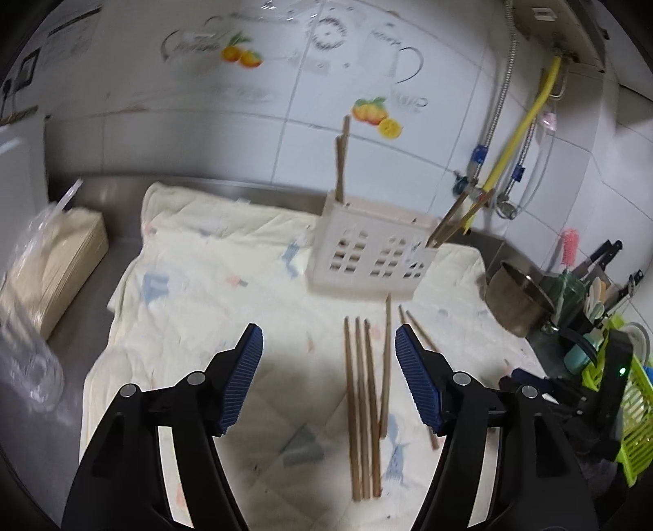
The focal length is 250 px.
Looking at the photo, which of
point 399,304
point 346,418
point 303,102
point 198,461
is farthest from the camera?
point 399,304

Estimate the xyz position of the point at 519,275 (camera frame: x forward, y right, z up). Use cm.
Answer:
(50.6, 48.7, -3.1)

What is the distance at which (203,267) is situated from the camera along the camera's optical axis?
33.7cm

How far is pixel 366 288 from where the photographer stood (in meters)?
0.379

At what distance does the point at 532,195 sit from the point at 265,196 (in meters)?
0.648

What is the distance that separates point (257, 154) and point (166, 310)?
269mm

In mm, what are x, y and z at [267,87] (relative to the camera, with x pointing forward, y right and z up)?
(305, -92, 267)

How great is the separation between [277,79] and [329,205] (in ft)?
0.720

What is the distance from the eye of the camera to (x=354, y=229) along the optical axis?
31.7 cm

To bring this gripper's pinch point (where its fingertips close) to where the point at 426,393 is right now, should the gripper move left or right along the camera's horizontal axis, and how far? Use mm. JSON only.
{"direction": "right", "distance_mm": 35}

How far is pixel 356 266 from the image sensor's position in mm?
353

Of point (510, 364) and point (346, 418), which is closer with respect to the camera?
point (346, 418)

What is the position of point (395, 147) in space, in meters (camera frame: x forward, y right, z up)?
(0.411, 0.121, 0.211)

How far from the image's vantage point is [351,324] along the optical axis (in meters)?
0.340

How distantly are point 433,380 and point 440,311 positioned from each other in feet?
1.274

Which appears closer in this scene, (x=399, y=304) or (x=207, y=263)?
(x=207, y=263)

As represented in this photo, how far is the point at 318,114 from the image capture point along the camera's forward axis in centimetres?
35.0

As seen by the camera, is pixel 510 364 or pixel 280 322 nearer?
pixel 280 322

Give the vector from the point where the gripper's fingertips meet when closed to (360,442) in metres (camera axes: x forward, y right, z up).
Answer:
(0.070, 0.032, -0.140)

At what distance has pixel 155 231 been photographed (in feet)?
1.087

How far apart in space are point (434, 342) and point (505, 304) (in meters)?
0.219

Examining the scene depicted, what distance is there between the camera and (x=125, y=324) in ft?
0.686

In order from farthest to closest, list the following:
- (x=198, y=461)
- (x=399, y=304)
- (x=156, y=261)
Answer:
(x=399, y=304) > (x=156, y=261) > (x=198, y=461)

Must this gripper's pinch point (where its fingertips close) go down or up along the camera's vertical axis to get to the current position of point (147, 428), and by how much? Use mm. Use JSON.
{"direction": "down", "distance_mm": 17}

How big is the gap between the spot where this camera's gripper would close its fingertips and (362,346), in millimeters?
197

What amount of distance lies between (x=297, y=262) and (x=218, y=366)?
13.41 inches

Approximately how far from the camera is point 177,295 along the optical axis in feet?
0.924
